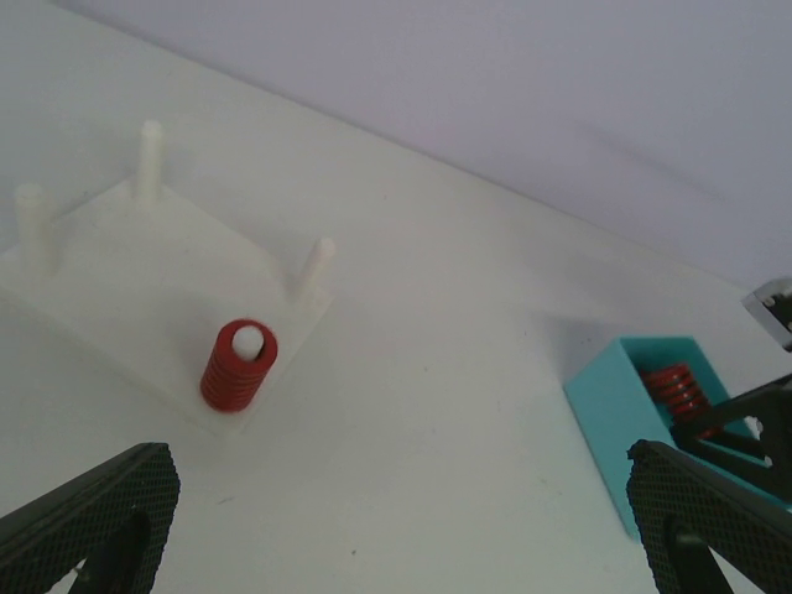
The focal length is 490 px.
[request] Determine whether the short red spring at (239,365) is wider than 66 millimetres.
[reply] no
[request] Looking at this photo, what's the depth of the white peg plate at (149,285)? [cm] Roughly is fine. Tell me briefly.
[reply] In camera coordinates, the white peg plate at (149,285) has a depth of 29 centimetres.
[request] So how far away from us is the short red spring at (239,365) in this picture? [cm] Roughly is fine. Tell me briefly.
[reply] The range from the camera to the short red spring at (239,365) is 23 centimetres.
